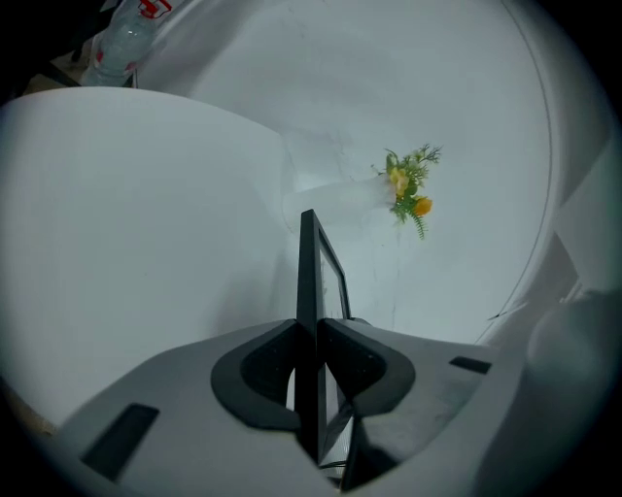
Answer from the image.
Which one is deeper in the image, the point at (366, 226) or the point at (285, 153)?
I'd go with the point at (366, 226).
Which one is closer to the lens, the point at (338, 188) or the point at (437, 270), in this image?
Looks like the point at (338, 188).
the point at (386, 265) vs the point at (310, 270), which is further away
That's the point at (386, 265).
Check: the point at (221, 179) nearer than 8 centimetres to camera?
No
